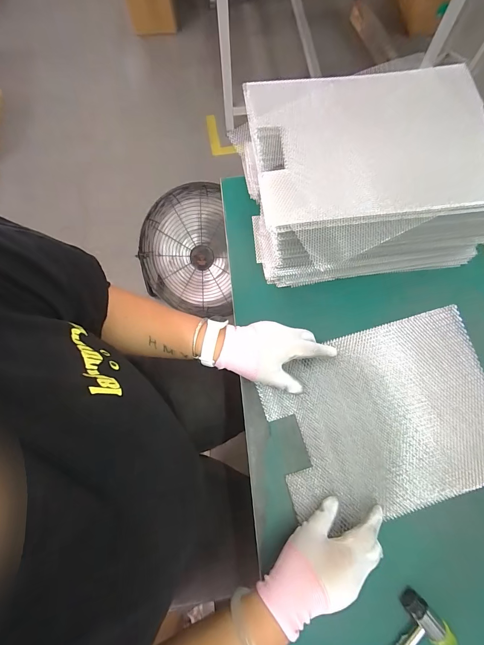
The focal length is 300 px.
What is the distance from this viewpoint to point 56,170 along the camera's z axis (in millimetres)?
1618

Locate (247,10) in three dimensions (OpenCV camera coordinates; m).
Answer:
(0.036, -1.719, 1.781)

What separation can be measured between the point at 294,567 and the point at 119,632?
186 millimetres

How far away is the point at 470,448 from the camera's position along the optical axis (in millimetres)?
401

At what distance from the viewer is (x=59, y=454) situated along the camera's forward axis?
0.212 meters

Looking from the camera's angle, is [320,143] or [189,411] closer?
[320,143]

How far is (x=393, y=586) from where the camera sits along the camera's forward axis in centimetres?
36.4

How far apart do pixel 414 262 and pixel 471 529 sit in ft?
1.317

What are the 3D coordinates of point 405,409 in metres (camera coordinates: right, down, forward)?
(0.240, 0.128, 0.426)

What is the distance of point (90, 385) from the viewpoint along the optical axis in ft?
0.829

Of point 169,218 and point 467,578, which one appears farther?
point 169,218

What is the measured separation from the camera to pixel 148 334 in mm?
406

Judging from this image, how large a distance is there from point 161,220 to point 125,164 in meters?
0.828

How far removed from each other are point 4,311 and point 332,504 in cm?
40.3

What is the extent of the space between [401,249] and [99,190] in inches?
64.66

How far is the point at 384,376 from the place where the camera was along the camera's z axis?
44.3 centimetres

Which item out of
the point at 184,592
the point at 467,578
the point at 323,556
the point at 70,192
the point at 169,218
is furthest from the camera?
the point at 70,192

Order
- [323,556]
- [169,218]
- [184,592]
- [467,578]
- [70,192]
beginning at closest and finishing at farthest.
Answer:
1. [323,556]
2. [467,578]
3. [184,592]
4. [169,218]
5. [70,192]

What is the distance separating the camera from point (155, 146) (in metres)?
1.619

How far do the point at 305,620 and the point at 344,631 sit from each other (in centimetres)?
12.0

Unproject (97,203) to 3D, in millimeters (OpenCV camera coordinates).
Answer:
(-756, -616, 1662)

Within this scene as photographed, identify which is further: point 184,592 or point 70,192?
point 70,192

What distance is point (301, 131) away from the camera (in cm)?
43.8
